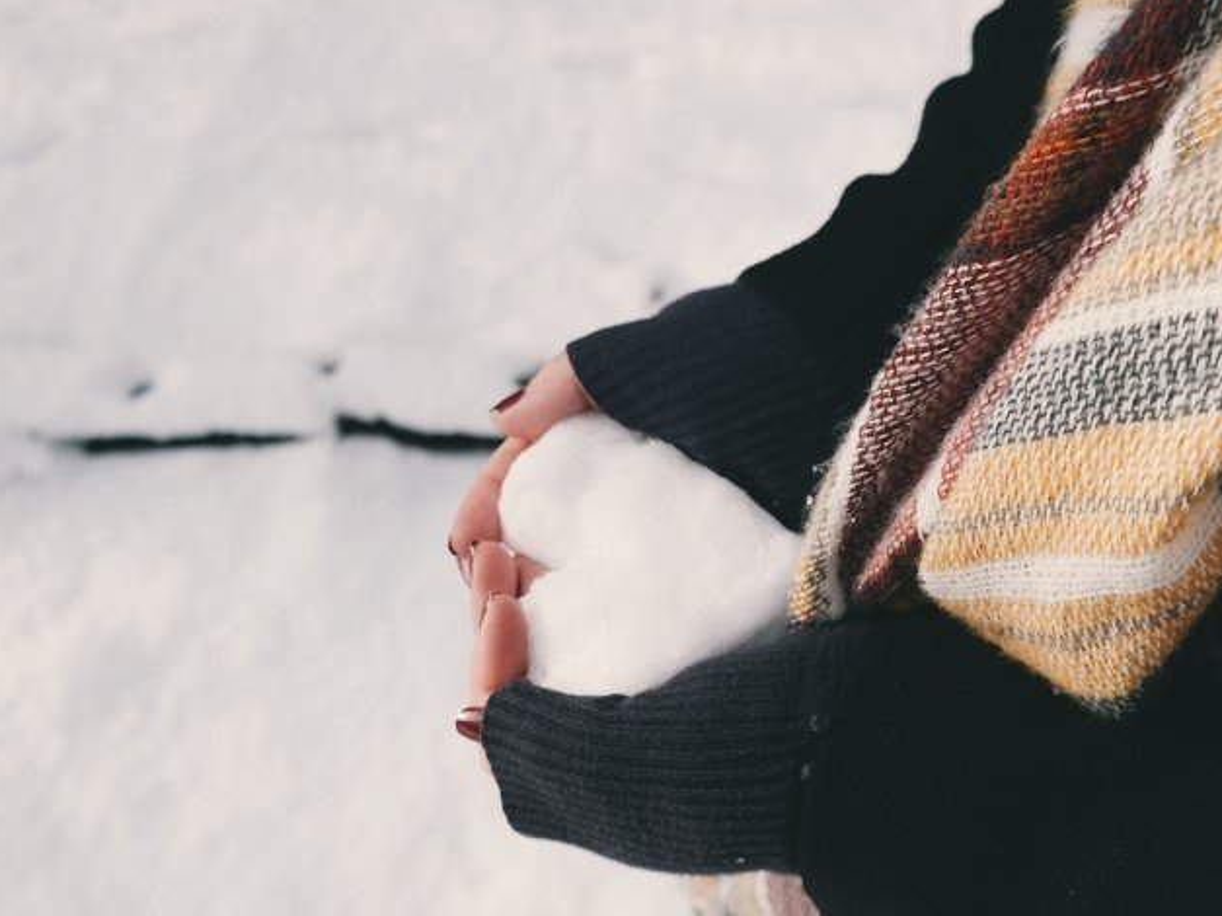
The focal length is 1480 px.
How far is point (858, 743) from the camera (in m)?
0.351
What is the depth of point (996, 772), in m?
0.337
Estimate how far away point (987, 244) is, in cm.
34.4
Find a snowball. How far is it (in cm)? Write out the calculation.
Position in the image: (636, 558)
Opposite edges: (503, 484), (780, 628)
Size in the image = sqrt((780 - 503)**2 + (628 - 484)**2) = 312 px
Physical size ~ 9.3 cm
Depth = focal length * physical size / size in the image = 1480 * 9.3 / 312 = 44.1 cm
